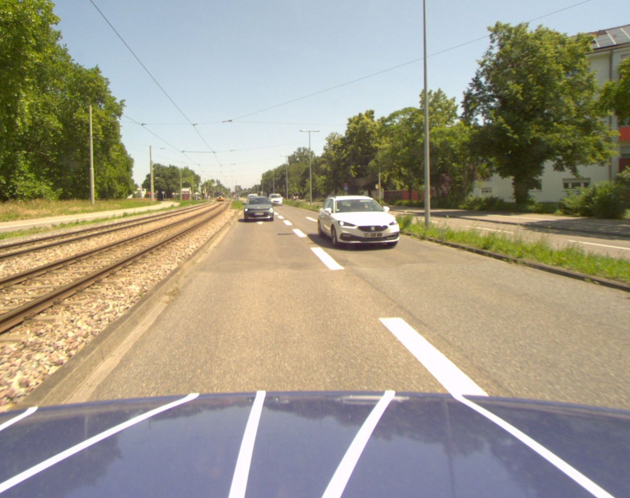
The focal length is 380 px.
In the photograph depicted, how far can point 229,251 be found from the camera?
11.4m

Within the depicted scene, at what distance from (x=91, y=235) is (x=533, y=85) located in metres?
26.9

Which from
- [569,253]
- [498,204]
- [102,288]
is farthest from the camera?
[498,204]

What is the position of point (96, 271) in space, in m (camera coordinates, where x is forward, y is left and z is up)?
(7.81, 4.80, -0.50)

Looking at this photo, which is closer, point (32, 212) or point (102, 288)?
point (102, 288)

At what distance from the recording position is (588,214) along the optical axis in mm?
20432

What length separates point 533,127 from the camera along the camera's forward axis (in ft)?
83.7

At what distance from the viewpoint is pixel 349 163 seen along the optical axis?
231 ft

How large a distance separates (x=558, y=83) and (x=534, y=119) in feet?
9.05

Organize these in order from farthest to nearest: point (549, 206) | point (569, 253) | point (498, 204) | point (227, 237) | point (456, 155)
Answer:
1. point (456, 155)
2. point (498, 204)
3. point (549, 206)
4. point (227, 237)
5. point (569, 253)

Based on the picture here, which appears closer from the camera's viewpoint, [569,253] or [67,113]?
[569,253]

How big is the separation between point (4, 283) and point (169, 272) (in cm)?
300

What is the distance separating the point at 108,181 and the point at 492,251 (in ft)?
247

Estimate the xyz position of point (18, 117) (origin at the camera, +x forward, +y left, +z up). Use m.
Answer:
(19.39, 17.53, 7.60)

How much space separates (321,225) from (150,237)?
22.1ft

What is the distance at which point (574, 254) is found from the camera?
738 centimetres

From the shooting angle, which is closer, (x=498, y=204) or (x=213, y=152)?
(x=498, y=204)

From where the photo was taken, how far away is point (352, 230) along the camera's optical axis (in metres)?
11.6

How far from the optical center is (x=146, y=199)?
5463cm

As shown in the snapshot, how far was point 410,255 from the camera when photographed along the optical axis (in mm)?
8950

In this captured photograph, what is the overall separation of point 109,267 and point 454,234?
930 centimetres

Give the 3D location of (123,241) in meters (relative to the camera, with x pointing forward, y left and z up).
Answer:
(12.80, 6.91, 0.24)

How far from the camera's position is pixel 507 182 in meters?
41.7
